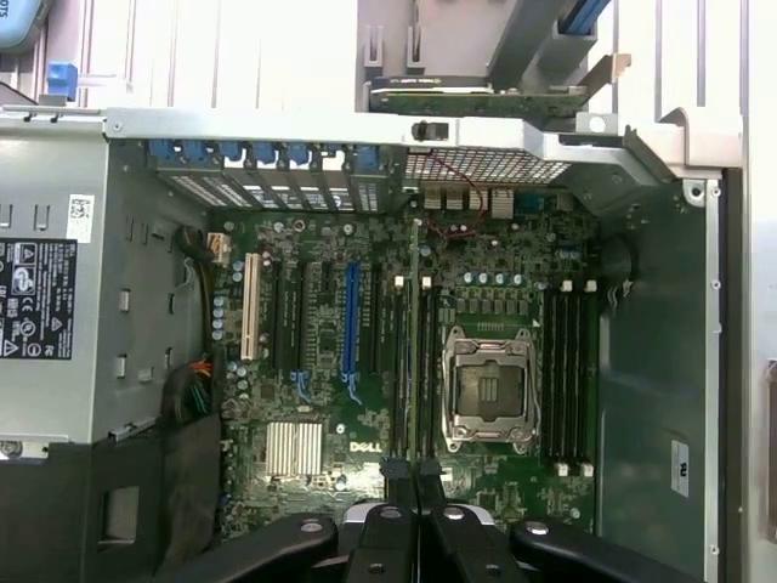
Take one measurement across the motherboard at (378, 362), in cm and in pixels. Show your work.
Physical size ≈ 30.7 cm
Edges: (227, 366), (597, 358)
Size in the image = √((597 − 227)² + (366 − 358)²) = 370 px
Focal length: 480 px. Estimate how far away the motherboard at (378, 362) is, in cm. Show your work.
Depth = focal length × physical size / size in the image = 480 × 30.7 / 370 = 39.8 cm
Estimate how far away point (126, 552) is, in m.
0.261
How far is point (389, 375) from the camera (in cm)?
39.7
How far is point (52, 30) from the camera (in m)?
0.425
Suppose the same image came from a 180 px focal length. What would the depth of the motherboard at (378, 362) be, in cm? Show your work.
Depth = focal length × physical size / size in the image = 180 × 30.7 / 370 = 14.9 cm
